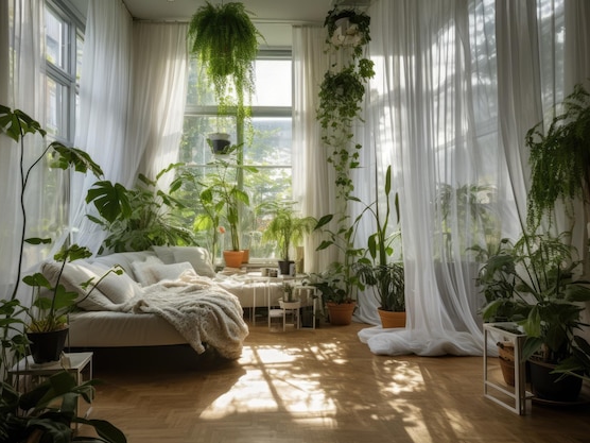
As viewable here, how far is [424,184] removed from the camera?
398 cm

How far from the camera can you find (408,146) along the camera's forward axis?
411cm

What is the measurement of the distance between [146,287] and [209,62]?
7.55 ft

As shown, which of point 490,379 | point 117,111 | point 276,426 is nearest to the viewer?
point 276,426

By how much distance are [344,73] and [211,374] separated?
2.96m

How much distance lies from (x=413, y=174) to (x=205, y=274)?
2.48 m

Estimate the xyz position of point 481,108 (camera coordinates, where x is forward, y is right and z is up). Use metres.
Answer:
(3.41, 1.40, 0.84)

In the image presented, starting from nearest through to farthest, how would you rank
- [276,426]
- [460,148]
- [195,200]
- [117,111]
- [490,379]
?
1. [276,426]
2. [490,379]
3. [460,148]
4. [117,111]
5. [195,200]

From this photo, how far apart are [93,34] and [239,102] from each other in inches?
61.8

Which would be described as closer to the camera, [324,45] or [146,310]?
[146,310]

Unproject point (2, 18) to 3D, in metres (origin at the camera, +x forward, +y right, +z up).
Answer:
(2.49, -1.60, 1.11)

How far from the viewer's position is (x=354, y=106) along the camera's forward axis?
14.5 ft

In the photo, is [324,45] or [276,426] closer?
[276,426]

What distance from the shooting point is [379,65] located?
4824 mm

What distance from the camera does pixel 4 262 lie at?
2.52 m

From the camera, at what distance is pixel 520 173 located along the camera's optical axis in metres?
2.95

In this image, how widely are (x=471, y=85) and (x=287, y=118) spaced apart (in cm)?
303

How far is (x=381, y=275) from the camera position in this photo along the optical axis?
4.48 metres

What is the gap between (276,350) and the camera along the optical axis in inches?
153

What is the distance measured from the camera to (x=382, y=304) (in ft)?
14.8

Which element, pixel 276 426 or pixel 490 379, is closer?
pixel 276 426

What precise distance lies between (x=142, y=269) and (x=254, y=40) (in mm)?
2555

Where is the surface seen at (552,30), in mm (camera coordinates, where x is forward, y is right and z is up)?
(2828, 1602, 1189)
